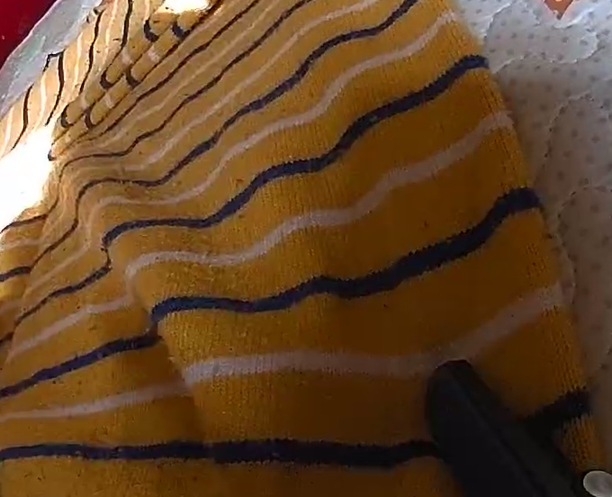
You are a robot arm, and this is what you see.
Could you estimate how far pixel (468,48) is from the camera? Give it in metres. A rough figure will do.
0.14
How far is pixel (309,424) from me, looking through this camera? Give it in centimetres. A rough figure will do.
11
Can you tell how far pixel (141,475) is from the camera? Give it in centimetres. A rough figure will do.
14
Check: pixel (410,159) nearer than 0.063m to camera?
no
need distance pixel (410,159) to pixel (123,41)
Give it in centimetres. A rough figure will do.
26
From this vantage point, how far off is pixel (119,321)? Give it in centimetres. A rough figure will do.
18
